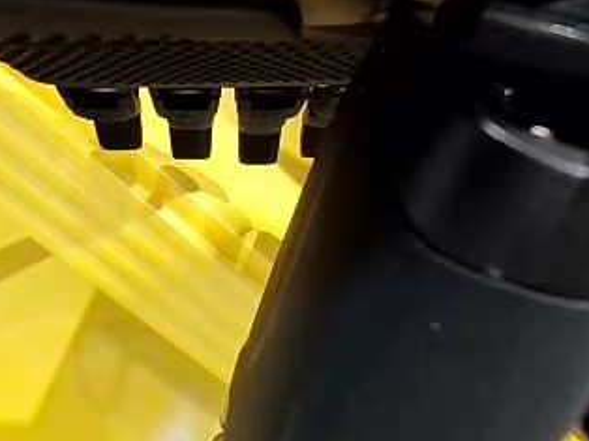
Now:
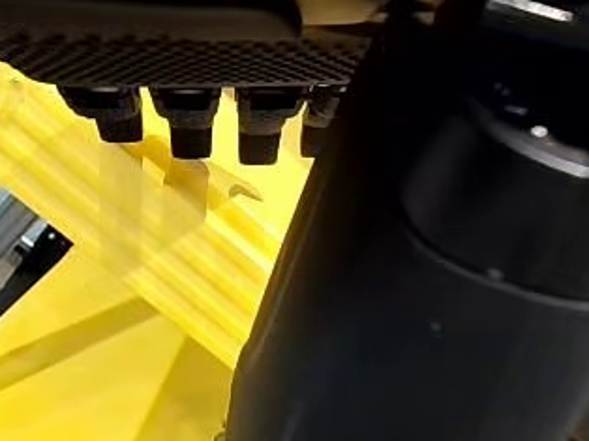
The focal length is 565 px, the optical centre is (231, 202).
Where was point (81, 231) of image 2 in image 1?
[6, 202]
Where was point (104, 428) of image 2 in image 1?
[25, 358]
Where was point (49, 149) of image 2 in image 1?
out of view
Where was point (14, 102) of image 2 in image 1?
out of view
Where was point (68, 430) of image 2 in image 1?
out of view
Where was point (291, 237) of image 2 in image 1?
on the gripper
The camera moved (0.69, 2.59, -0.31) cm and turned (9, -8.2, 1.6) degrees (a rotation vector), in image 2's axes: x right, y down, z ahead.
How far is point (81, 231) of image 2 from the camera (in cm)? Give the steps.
Same point in image 1: (6, 202)
Lens distortion: small
Without the rotation = (6, 202) rotated by (-9, 8.2, -1.6) degrees = (94, 295)
Disparity in y = 295 - 231 = 64 px
Pixels from centre = 295 - 202 = 93 px
Depth = (focal length · move down - pixels from centre · move ahead) / disparity = (565 · 2.59 - 93 · (-0.31)) / 64 = (1463.35 - (-28.83)) / 64 = 1492.18 / 64 = 23.3 cm
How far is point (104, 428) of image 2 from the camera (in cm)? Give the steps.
Same point in image 1: (25, 358)
Lens distortion: small
Without the rotation = (25, 358) rotated by (-9, 8.2, -1.6) degrees = (109, 455)
Disparity in y = 455 - 428 = 27 px
Pixels from centre = 455 - 202 = 253 px
Depth = (focal length · move down - pixels from centre · move ahead) / disparity = (565 · 2.59 - 253 · (-0.31)) / 27 = (1463.35 - (-78.43)) / 27 = 1541.78 / 27 = 57.1 cm
